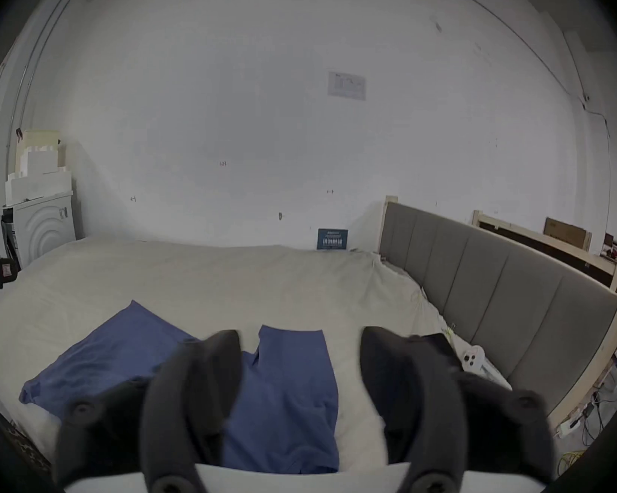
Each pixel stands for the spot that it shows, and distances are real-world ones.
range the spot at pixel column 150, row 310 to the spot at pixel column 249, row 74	1237 mm
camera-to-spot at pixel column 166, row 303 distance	559 mm
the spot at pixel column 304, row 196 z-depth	1162 mm
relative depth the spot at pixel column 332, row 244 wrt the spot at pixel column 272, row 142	212 mm
